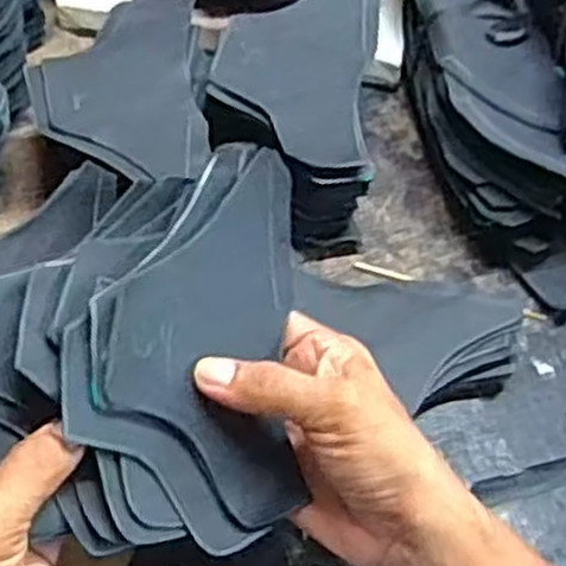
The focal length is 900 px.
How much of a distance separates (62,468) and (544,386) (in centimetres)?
27.1

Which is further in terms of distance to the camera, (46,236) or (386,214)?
(386,214)

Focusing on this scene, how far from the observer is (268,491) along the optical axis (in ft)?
1.210

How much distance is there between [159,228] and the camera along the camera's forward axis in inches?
14.20

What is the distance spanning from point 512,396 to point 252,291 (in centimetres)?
18.0

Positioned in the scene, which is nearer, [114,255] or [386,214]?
[114,255]

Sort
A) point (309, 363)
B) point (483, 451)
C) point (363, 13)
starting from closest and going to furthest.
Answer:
point (309, 363), point (483, 451), point (363, 13)

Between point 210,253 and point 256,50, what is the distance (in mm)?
192

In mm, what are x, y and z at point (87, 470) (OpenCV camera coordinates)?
(-77, 73, 344)

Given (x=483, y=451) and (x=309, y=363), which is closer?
(x=309, y=363)

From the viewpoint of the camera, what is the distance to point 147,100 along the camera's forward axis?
19.72 inches

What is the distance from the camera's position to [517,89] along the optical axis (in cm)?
52.9

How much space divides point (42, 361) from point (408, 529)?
0.154 metres

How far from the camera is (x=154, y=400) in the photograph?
34.7 centimetres

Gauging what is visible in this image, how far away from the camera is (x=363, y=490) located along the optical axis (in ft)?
1.124

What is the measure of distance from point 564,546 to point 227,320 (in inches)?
7.98

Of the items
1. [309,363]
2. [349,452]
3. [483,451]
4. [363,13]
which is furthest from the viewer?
[363,13]

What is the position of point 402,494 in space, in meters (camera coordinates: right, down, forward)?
(0.045, 0.080, 0.343)

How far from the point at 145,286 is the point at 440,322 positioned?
179 millimetres

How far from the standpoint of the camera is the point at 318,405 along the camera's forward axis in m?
0.340

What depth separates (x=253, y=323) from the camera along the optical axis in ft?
1.227

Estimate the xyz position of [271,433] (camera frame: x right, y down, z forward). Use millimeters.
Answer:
(-5, 63, 374)

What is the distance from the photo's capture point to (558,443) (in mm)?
465
